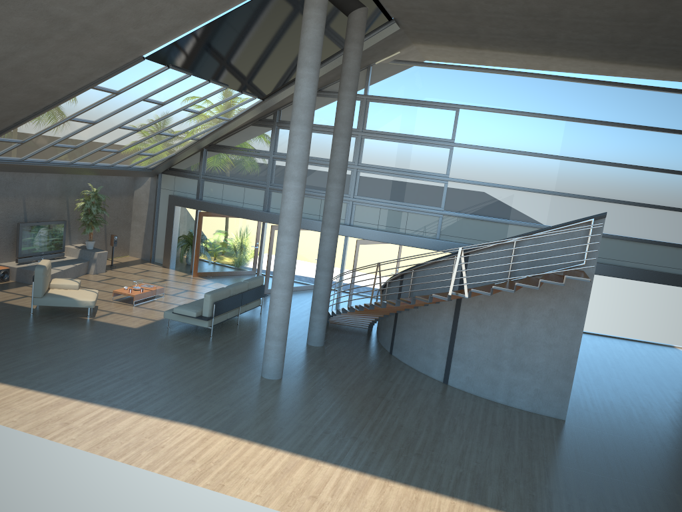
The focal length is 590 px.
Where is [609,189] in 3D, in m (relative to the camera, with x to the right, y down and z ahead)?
(6.76, -1.67, 14.86)

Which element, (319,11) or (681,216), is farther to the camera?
(681,216)

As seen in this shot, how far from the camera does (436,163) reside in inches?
607

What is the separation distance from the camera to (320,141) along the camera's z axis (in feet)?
53.3

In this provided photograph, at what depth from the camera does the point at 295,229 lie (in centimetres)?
998

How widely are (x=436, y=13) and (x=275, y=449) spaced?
29.6ft

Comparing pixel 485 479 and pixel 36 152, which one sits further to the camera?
pixel 36 152

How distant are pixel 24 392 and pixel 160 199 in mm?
10990

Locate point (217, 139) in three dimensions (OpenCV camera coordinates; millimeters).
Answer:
(-3647, -3431, 17436)

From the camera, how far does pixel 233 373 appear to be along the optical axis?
10.4 metres

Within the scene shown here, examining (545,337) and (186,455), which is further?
(545,337)

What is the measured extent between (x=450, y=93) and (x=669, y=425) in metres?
9.08

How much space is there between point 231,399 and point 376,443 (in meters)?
2.42

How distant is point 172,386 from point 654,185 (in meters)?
12.3

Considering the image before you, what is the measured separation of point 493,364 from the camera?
10.6 m

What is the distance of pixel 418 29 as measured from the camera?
1348 cm

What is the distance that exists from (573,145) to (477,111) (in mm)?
2512

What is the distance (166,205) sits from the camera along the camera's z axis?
18.7 m

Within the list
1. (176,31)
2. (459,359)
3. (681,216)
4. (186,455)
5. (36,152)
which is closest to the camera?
(186,455)

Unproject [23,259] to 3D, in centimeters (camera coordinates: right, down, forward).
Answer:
(-798, 9, 1485)

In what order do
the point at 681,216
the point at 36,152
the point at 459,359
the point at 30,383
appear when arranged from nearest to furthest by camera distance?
1. the point at 30,383
2. the point at 459,359
3. the point at 36,152
4. the point at 681,216

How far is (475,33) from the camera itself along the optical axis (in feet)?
43.2

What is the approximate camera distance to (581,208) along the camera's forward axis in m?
15.0
